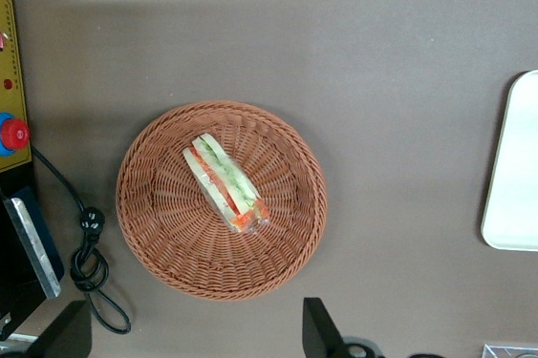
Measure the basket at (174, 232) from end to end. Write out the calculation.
Actual size ~ 29.2 cm
Opposite edges: (117, 200), (326, 200)
Apparent size = 326 - 117 = 209 px
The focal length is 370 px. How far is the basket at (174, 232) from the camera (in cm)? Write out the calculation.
Distance from the camera = focal length * actual size / apparent size = 370 * 29.2 / 209 = 51.7 cm
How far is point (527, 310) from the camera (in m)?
0.586
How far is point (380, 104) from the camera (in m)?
0.527
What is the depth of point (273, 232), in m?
0.562
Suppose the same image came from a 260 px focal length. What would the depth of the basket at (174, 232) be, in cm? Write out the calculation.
Distance from the camera = focal length * actual size / apparent size = 260 * 29.2 / 209 = 36.3 cm
